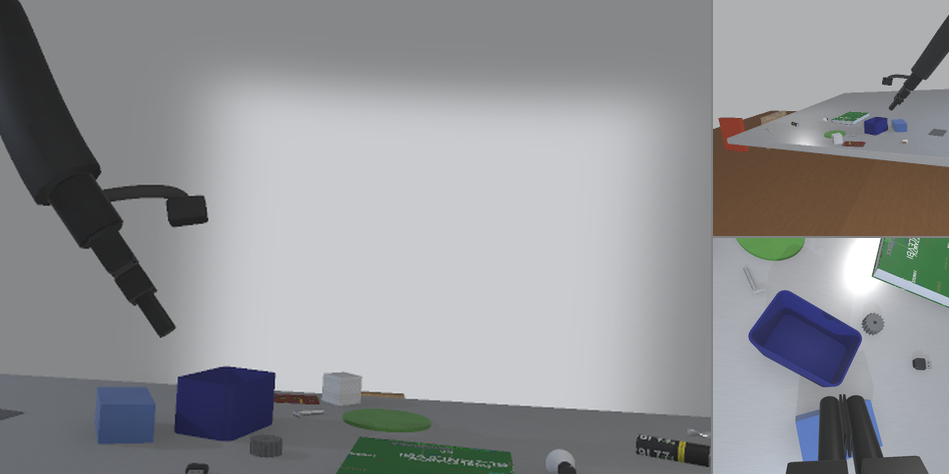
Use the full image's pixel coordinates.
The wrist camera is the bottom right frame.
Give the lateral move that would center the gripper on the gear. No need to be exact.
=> right by 6 cm
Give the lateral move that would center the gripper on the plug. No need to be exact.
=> right by 13 cm
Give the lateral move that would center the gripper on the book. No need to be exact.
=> right by 14 cm
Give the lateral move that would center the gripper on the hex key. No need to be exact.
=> left by 11 cm
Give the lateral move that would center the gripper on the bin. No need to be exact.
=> left by 4 cm
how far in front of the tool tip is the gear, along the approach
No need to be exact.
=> 14 cm
